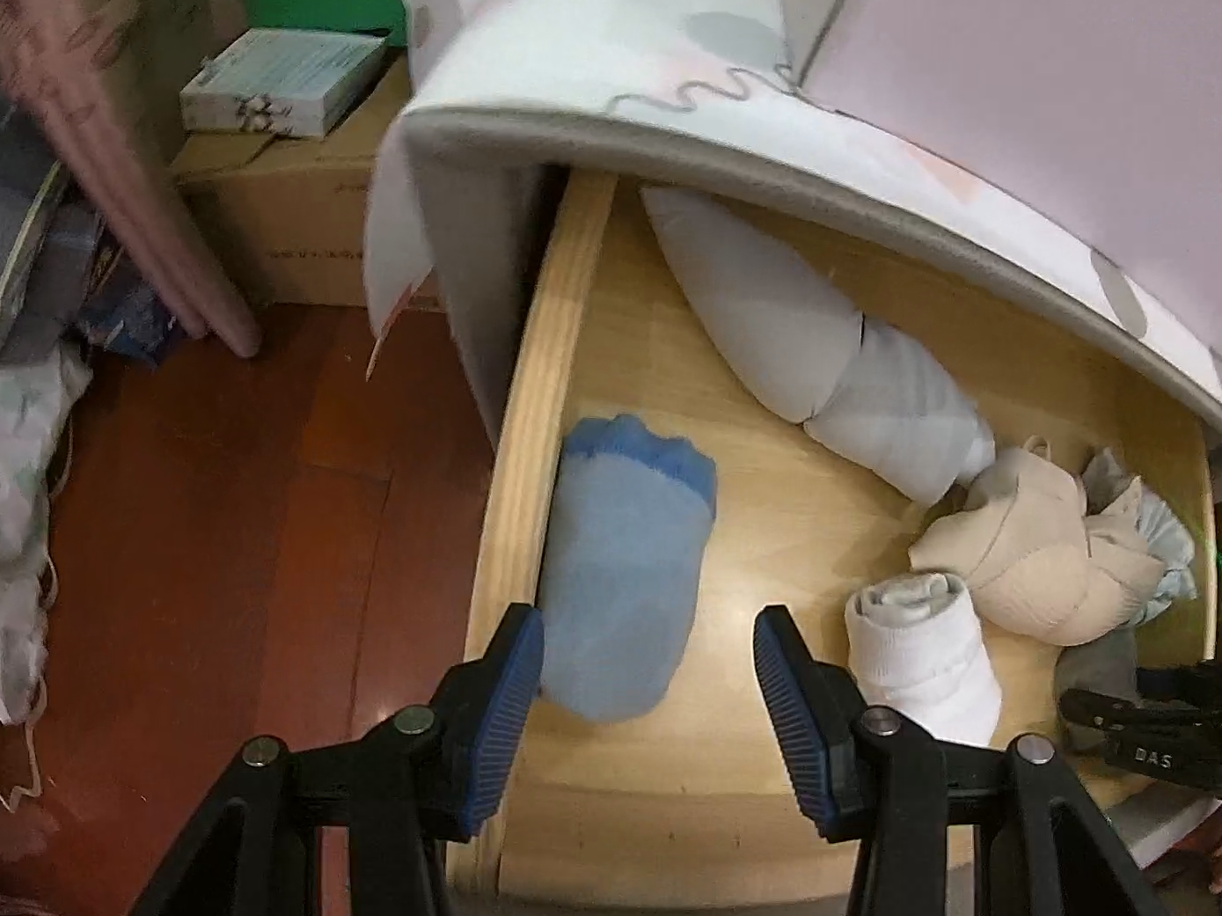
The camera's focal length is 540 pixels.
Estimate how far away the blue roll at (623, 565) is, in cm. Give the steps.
True span ≈ 9.8 cm
Opposite edges: (595, 723), (648, 428)
Apparent span = sqrt((648 - 595)^2 + (723 - 428)^2) = 300 px
Distance = focal length * true span / apparent span = 540 * 9.8 / 300 = 17.6 cm
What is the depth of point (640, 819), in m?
0.157
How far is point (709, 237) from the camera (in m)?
0.201
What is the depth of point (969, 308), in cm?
27.7
